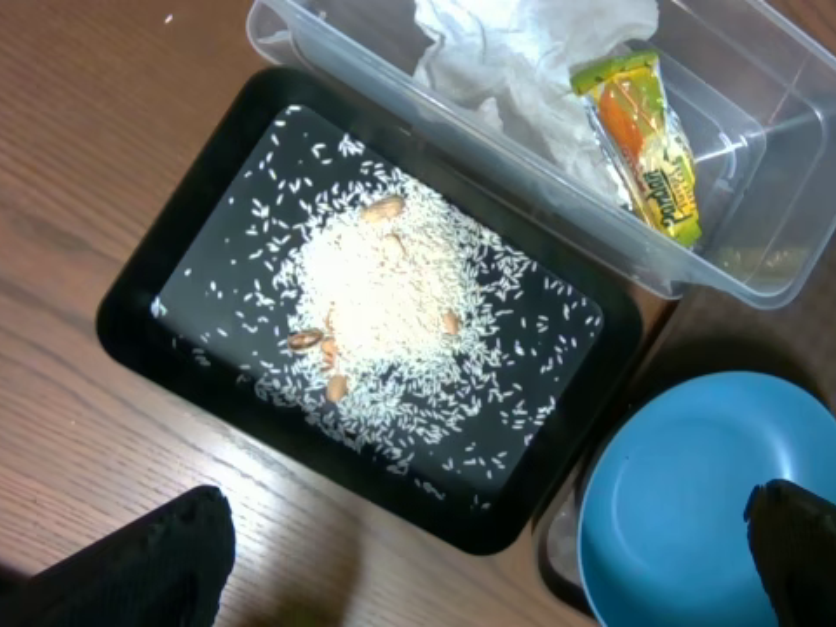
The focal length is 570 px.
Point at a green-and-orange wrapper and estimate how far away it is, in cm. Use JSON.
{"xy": [619, 87], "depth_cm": 32.9}
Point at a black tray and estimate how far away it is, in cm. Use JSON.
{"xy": [162, 350], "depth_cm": 33.8}
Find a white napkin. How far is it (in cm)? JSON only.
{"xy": [511, 46], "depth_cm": 33.3}
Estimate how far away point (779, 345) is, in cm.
41.4
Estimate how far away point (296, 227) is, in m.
0.345
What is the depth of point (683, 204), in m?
0.367
